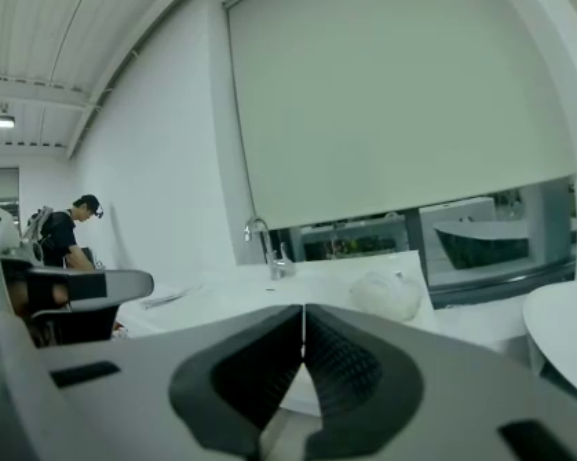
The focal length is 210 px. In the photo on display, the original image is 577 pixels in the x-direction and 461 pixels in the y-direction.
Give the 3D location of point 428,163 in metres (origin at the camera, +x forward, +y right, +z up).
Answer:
(0.667, 0.543, 0.249)

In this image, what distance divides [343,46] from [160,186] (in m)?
1.28

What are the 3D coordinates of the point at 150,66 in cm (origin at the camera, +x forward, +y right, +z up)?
(113.3, -108.6, 118.6)

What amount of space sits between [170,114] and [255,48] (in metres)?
0.64

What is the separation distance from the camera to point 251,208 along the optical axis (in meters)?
1.10

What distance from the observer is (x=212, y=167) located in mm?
940

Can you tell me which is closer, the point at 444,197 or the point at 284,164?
the point at 444,197

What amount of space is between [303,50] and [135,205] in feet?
5.02

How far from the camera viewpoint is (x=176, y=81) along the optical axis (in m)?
0.99

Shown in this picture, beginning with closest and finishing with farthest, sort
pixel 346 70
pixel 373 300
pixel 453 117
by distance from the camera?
pixel 373 300
pixel 453 117
pixel 346 70

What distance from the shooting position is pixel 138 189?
1.32 metres

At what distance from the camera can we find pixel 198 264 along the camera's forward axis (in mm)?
1103

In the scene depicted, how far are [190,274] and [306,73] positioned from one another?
123.5 centimetres

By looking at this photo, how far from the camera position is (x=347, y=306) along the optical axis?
51.9 cm

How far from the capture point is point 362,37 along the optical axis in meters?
0.65

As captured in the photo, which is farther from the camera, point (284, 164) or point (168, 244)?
point (168, 244)

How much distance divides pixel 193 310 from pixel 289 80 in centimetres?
108.0

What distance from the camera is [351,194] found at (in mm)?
840

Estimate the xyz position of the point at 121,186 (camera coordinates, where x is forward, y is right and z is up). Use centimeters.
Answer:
(148.0, -140.5, 32.1)

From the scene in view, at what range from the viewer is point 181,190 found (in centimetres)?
107.5

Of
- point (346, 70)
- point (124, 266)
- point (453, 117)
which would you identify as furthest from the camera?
point (124, 266)

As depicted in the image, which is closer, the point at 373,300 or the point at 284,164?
the point at 373,300

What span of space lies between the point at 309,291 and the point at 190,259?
76.9 centimetres
